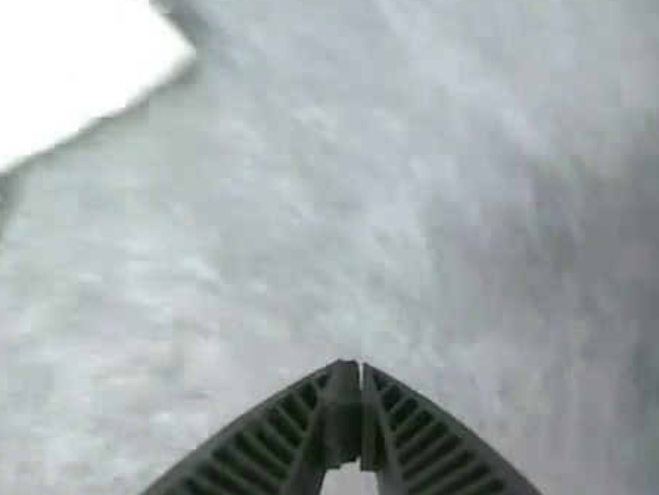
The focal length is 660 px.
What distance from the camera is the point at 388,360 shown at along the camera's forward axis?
8.18 inches

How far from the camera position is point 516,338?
8.14 inches

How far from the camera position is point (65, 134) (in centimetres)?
20.3

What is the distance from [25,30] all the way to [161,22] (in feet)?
0.123

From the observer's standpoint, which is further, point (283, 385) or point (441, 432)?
point (283, 385)

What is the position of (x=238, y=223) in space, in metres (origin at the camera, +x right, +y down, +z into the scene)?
(-0.027, -0.007, 0.205)

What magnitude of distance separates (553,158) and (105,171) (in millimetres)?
134

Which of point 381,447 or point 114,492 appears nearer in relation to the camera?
point 381,447

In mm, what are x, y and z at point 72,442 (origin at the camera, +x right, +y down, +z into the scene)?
(-78, 60, 212)

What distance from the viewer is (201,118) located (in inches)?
7.95

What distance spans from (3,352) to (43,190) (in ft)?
0.165

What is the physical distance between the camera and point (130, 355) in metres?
0.209

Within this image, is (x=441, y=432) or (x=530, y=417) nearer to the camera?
(x=441, y=432)

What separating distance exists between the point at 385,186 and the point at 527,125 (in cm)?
4.7

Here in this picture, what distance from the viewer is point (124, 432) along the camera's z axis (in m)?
0.211

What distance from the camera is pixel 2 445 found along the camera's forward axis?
0.212 m

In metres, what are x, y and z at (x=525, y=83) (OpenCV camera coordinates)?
(0.059, -0.049, 0.197)

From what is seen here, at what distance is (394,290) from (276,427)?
0.101m

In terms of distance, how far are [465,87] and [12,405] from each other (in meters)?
0.167

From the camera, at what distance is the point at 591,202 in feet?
0.661

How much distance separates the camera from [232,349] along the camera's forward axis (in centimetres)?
20.8
